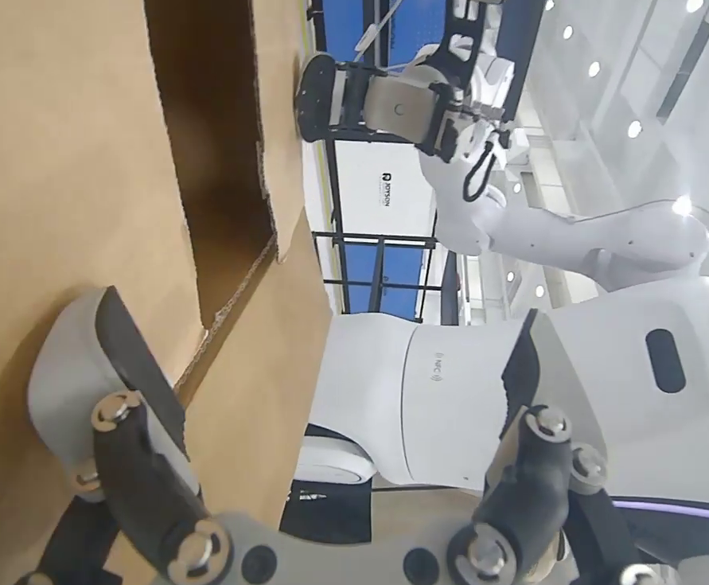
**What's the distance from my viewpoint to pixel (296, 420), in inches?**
Roughly 10.1 in from the viewpoint.

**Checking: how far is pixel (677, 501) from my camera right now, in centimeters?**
Maybe 31.8 cm.

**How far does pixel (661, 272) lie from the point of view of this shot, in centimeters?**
It's roughly 50.8 cm from the lens.

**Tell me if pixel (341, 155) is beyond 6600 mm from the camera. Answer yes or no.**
no

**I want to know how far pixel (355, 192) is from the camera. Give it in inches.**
Its depth is about 141.4 in.

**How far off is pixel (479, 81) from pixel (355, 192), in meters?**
Close to 3.330 m.

